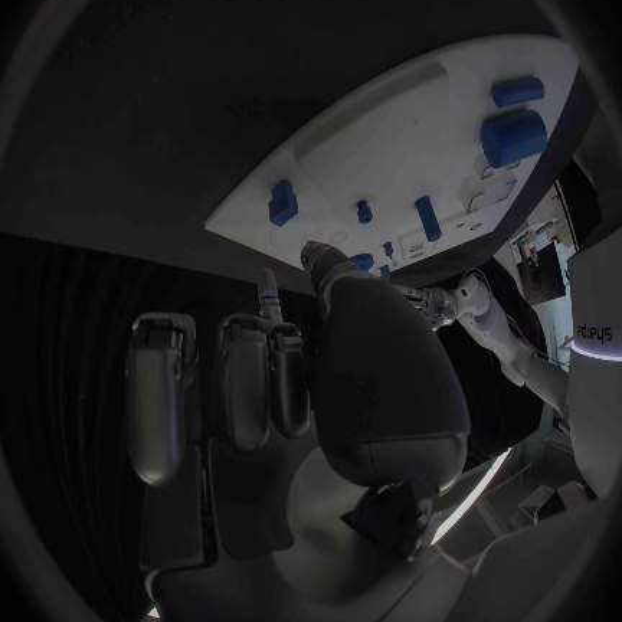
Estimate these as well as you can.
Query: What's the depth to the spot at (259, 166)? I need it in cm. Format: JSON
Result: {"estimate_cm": 13.0}
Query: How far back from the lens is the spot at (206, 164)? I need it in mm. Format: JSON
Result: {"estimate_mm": 118}
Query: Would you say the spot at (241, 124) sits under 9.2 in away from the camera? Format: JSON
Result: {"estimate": true}
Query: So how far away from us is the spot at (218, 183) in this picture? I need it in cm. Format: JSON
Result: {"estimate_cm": 13.7}
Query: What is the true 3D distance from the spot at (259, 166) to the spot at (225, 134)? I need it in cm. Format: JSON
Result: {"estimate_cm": 3.5}
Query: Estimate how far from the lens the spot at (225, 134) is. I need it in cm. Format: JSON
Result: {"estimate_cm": 10.2}
